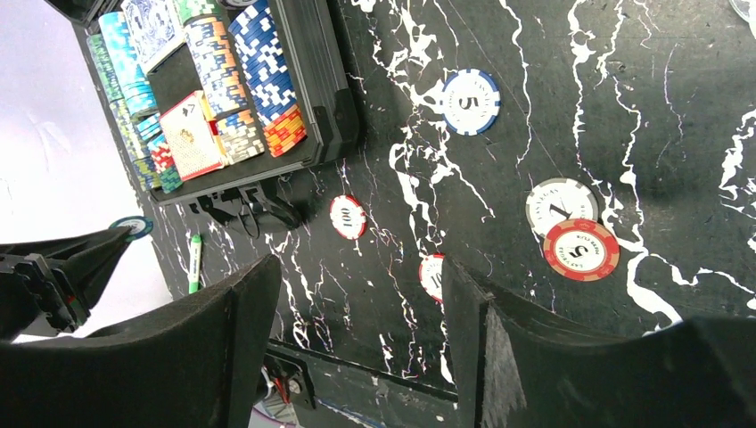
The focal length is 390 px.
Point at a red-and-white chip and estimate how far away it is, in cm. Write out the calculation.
Position in the image: (349, 217)
Edge pixels: (335, 197), (361, 236)
Apparent size = sqrt((361 - 335)^2 + (236 - 197)^2) = 47 px
Physical size: about 4.1 cm
Distance from the camera = focal length * physical size / apparent size = 390 * 4.1 / 47 = 34.0 cm
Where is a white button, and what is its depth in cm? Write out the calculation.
Position in the image: (562, 206)
Edge pixels: (526, 213), (592, 194)
Apparent size = sqrt((592 - 526)^2 + (213 - 194)^2) = 69 px
Physical size: about 3.8 cm
Distance from the camera = focal length * physical size / apparent size = 390 * 3.8 / 69 = 21.5 cm
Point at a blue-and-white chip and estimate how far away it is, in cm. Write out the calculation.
Position in the image: (471, 102)
Edge pixels: (471, 69), (471, 135)
Apparent size = 135 - 69 = 66 px
Physical size: about 4.0 cm
Distance from the camera = focal length * physical size / apparent size = 390 * 4.0 / 66 = 23.6 cm
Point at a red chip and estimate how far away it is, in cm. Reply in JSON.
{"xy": [581, 249], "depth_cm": 22.2}
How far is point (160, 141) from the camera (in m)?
0.40
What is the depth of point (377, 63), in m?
0.27
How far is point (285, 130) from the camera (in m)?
0.27
